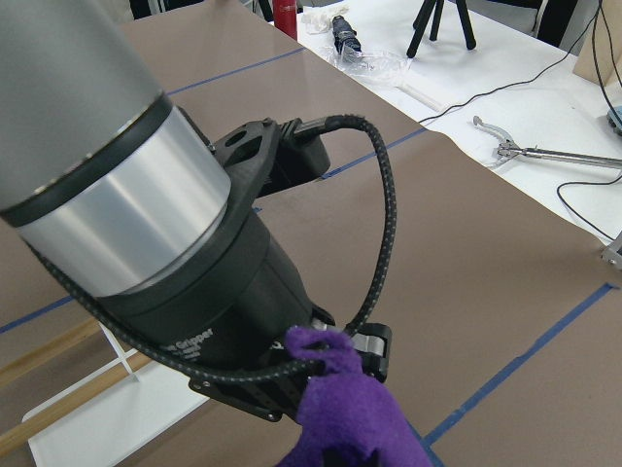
how far apart the spot at (133, 183) and the spot at (488, 314)
I need it in meters. Roughly is fine. Answer in JSON.
Answer:
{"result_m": 0.52}
Does the camera see the spot at (540, 177) at a greater distance than the spot at (124, 141)? Answer in JSON.
Answer:
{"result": true}
i need the depth for the spot at (423, 285)
I need it in meters. Roughly is fine. Answer in JSON.
Answer:
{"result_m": 0.60}
Estimate the true distance between the spot at (423, 285) and the spot at (124, 141). I need it in meters. Roughly is fine. Answer in JSON.
Answer:
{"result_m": 0.51}
From the camera, how far is the spot at (99, 23)? I need it in meters. Roughly is fine. Answer in JSON.
Answer:
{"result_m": 0.15}
depth from camera for the spot at (133, 183)
I need it in meters. Roughly is fine. Answer in JSON.
Answer:
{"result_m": 0.16}
Would you say the spot at (488, 314) lies more than 0.2 m from where the camera is? Answer in JSON.
Answer:
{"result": true}
